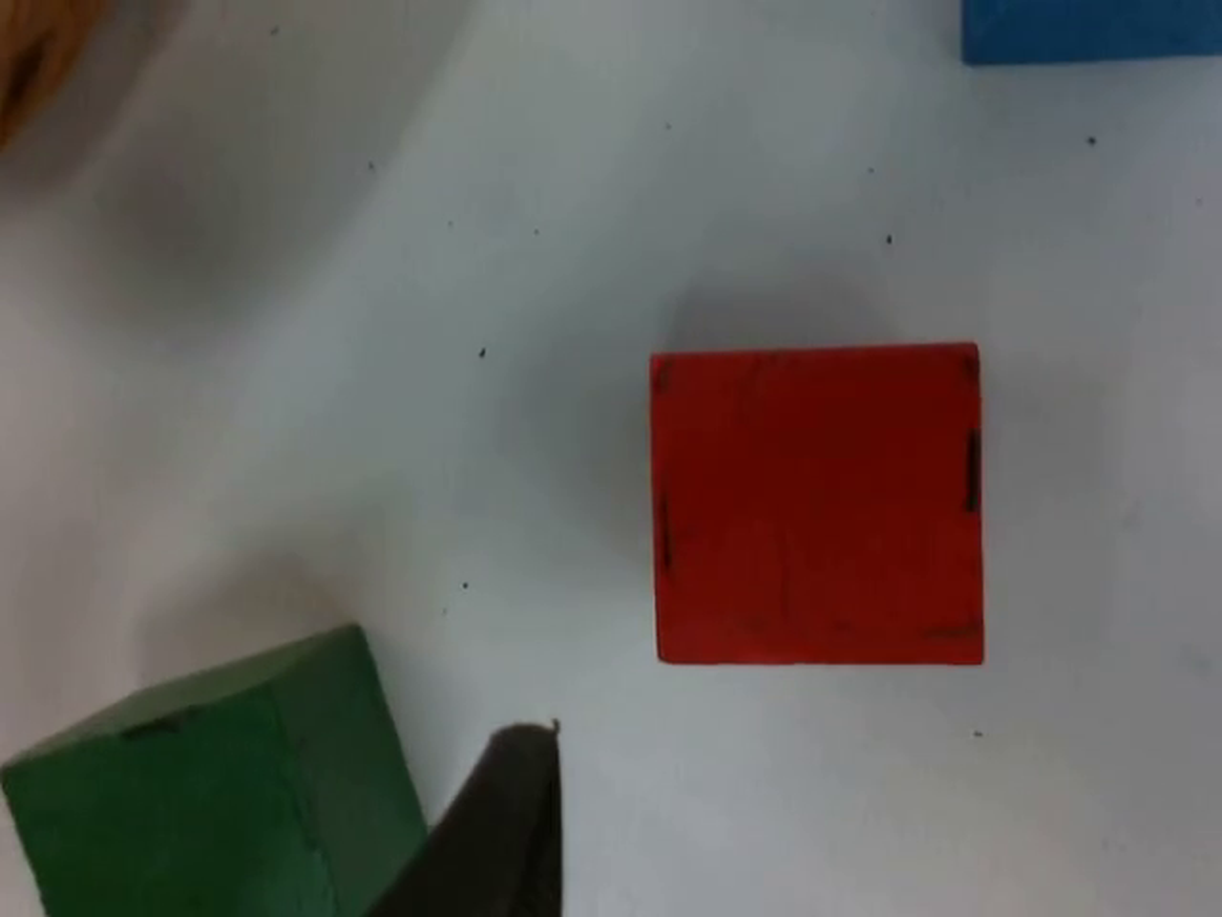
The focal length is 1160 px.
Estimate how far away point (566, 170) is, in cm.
22.6
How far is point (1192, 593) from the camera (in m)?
0.222
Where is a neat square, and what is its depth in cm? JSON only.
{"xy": [820, 505], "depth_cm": 17.8}
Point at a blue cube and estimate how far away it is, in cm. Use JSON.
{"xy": [1089, 29], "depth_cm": 19.7}
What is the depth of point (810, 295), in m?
0.224
